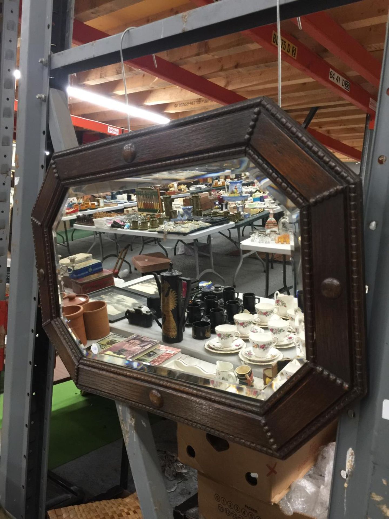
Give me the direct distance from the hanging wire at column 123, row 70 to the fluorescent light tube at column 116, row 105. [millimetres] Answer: My estimate is 3335 mm.
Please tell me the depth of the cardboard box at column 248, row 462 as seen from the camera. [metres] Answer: That's 1.658 m.
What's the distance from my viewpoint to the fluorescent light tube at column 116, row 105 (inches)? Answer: Somewhere near 185.3 in.
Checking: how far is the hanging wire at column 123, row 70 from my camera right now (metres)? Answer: Roughly 1.491 m.
